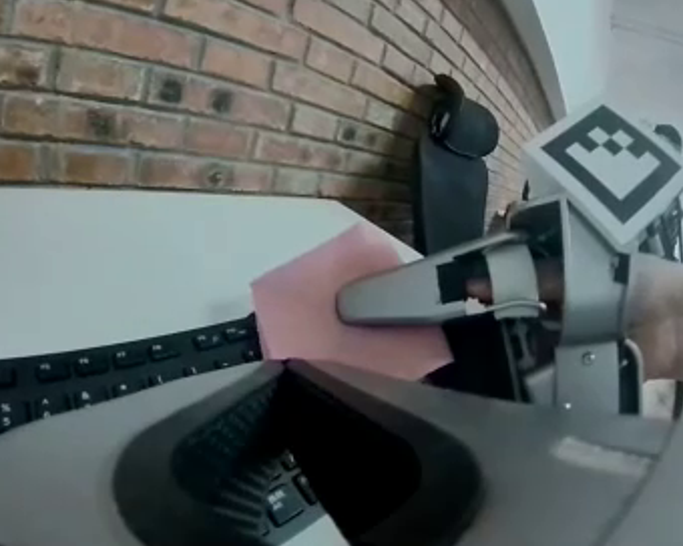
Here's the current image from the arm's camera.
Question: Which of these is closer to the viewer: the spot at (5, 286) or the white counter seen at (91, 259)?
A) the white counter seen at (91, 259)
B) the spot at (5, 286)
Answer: B

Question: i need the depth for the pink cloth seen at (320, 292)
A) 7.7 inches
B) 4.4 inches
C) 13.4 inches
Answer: A

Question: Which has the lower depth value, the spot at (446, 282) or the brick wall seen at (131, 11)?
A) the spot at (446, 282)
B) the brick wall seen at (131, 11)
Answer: A

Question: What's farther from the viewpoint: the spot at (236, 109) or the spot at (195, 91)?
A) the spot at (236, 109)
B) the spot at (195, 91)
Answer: A

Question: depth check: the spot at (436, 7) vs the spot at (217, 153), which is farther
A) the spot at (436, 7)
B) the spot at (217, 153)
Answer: A

